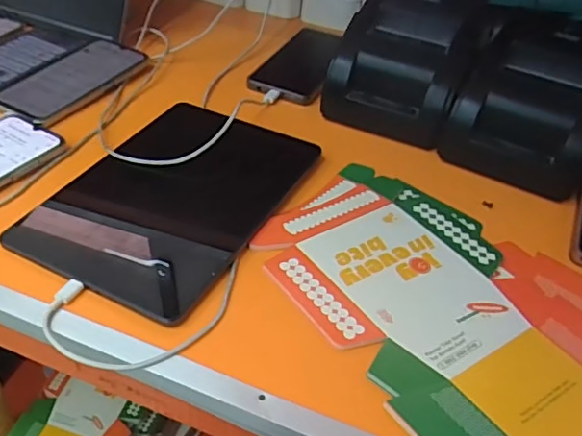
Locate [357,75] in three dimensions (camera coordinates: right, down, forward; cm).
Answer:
(6.5, -14.1, 58.4)

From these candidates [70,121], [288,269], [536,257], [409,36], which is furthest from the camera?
[409,36]

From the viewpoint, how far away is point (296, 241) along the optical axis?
1.479ft

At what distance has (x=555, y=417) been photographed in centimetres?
35.0

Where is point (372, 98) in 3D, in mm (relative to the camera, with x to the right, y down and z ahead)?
(81, -119, 586)

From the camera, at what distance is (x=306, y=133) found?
0.585 meters

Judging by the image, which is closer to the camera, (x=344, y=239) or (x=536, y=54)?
(x=344, y=239)

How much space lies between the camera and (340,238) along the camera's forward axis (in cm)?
45.9

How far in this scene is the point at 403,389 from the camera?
1.164 feet

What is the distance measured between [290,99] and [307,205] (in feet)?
0.617

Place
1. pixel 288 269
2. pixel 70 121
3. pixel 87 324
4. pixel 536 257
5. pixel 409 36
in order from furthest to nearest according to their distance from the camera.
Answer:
pixel 409 36 > pixel 70 121 > pixel 536 257 > pixel 288 269 > pixel 87 324

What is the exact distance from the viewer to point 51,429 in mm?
819

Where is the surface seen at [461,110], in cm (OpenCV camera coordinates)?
(15.9, -9.9, 55.3)

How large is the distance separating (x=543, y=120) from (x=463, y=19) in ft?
0.480

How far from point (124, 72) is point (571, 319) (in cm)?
49.9

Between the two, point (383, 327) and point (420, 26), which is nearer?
point (383, 327)

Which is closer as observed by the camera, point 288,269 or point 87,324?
point 87,324

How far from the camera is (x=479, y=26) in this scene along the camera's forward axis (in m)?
0.598

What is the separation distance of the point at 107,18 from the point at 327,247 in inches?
17.42

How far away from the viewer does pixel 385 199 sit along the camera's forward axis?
1.655ft

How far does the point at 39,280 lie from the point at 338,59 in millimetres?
364

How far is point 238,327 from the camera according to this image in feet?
1.315

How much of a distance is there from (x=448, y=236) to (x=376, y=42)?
235 mm
